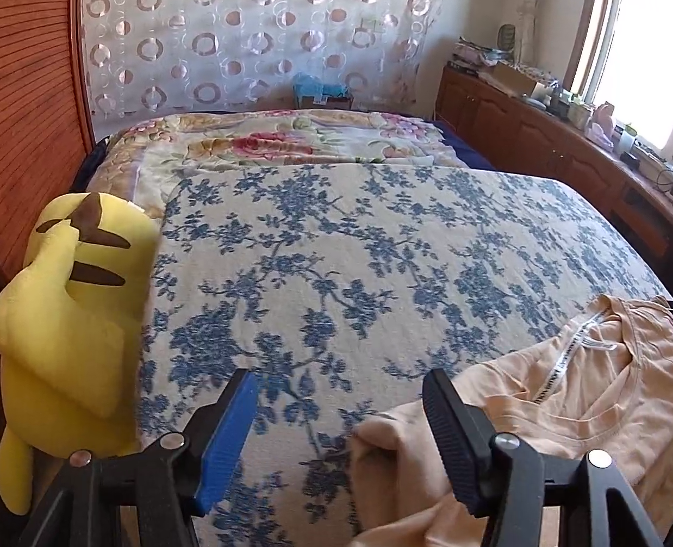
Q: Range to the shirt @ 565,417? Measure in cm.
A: 17.8 centimeters
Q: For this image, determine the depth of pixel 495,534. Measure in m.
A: 0.040 meters
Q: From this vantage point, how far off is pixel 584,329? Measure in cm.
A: 24.3 centimeters
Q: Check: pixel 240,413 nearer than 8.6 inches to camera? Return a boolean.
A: true
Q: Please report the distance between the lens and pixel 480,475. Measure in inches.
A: 2.3 inches
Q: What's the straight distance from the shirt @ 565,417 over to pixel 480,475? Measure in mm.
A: 183 millimeters
